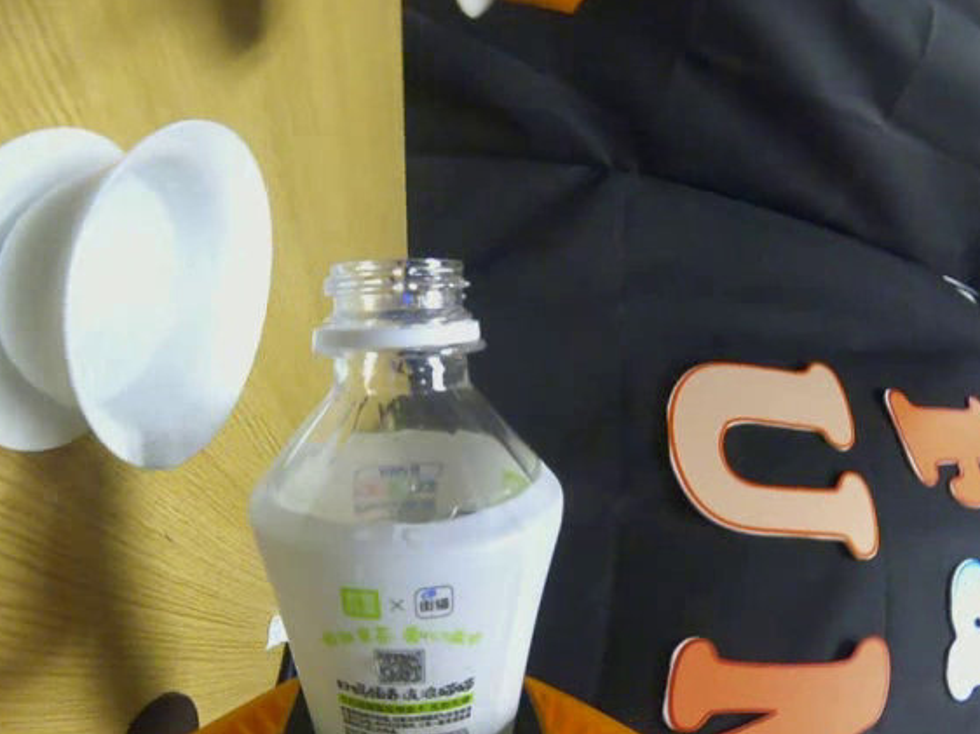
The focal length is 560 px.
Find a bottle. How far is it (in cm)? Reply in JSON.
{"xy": [410, 496], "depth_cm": 8.2}
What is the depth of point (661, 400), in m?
0.565
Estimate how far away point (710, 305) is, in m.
0.617
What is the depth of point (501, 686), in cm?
9.7
